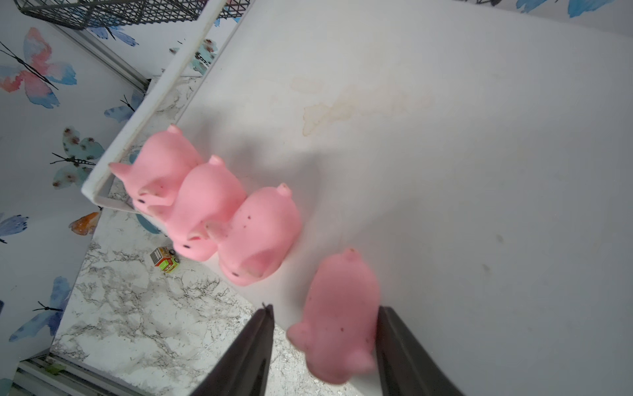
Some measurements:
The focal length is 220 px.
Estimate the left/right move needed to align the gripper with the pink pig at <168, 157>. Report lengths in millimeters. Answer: 81 mm to the left
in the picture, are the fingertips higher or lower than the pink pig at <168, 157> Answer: Lower
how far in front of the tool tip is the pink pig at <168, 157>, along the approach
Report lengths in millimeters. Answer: 50 mm
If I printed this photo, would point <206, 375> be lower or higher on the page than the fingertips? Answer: Lower
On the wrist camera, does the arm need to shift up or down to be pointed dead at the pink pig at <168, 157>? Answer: Up
